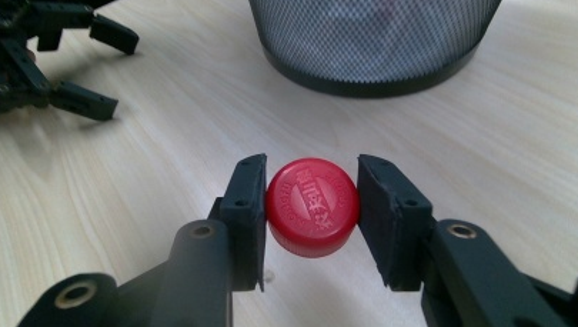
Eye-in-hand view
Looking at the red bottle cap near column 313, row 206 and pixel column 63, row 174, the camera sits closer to the red bottle cap near column 313, row 206.
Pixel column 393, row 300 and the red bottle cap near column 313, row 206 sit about 0.090 meters from each other.
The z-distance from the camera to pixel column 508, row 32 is 0.256 meters.
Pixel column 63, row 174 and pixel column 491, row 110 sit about 0.307 meters from each other.
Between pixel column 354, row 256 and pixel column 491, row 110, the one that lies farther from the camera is pixel column 491, row 110.
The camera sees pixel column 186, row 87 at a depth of 0.268 meters.
